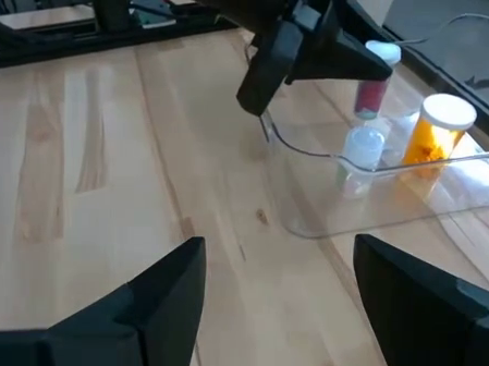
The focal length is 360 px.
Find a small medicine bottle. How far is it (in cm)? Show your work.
Position in the image: (448, 113)
Edge pixels: (416, 125), (458, 140)
Apparent size = √((458 − 416)² + (140 − 125)²) = 45 px
Physical size ≈ 3.7 cm
Depth = focal length × physical size ÷ apparent size = 360 × 3.7 ÷ 45 = 29.6 cm
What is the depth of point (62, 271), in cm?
28.8
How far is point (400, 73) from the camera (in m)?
0.48
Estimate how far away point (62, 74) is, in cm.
48.8
